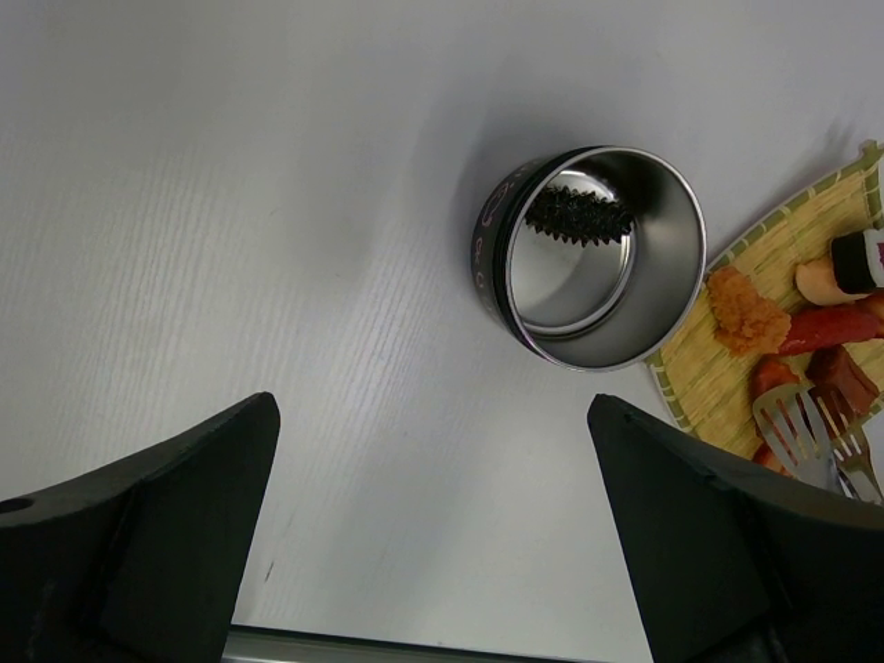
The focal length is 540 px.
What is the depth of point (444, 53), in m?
0.290
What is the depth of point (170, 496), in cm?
8.9
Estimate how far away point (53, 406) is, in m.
0.282
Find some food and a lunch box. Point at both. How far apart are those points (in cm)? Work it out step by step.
Food: pixel (750, 314), depth ~ 35.0 cm
Lunch box: pixel (491, 249), depth ~ 28.3 cm
Difference across the image ~ 17.9 cm
Depth difference = 35.0 - 28.3 = 6.7 cm
Distance = sqrt(difference across the image**2 + depth difference**2) = sqrt(17.9**2 + 6.7**2) = 19.1 cm
